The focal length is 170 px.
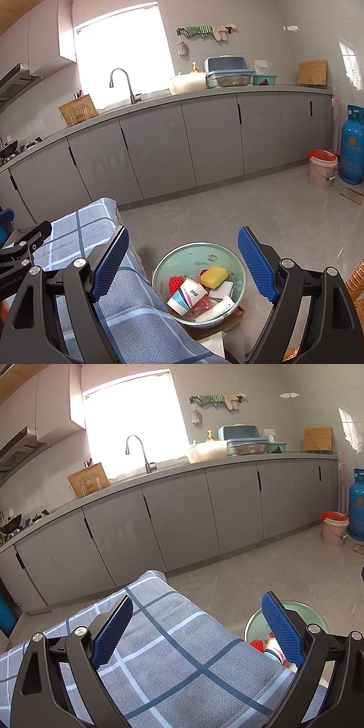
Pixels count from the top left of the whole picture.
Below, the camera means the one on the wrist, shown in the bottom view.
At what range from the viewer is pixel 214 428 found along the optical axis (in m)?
1.420

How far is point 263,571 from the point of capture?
111.5 centimetres

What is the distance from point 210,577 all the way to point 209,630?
952mm

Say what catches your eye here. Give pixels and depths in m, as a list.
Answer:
- checked blue-grey cloth [186, 655]: 0.251 m

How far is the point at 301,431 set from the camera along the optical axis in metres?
1.502

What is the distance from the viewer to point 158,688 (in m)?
0.201

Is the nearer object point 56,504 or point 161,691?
point 161,691

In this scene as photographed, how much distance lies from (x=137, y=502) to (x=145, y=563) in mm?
436

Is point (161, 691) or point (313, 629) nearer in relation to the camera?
point (313, 629)

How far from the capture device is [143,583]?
47.5cm

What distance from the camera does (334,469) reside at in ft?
3.914

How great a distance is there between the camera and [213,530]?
1.228 metres

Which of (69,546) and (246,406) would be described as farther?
(246,406)

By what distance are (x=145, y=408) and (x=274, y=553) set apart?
177.6cm

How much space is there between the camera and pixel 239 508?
3.925 feet

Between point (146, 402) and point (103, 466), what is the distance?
2.498 ft

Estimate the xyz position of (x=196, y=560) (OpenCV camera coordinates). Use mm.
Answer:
(106, 111, 1303)

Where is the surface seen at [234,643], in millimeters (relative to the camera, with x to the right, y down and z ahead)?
(84, 163, 247)
